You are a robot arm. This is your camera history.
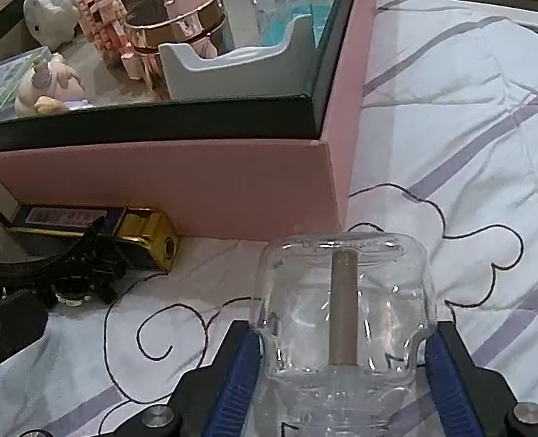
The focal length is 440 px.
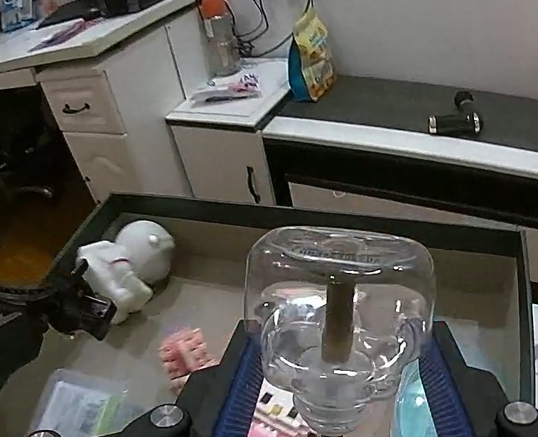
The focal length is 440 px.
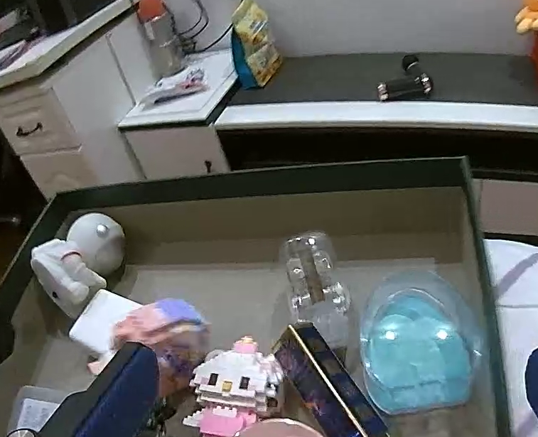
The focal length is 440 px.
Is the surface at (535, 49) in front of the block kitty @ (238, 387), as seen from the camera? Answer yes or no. no
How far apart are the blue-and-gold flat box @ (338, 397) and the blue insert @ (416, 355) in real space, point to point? ~5.5cm
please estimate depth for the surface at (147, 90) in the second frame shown ~110.4cm
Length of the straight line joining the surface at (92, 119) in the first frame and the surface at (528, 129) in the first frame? ~16.3cm
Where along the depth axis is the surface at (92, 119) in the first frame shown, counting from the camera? ~12.5cm
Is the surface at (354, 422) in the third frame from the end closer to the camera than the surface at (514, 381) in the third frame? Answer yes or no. yes
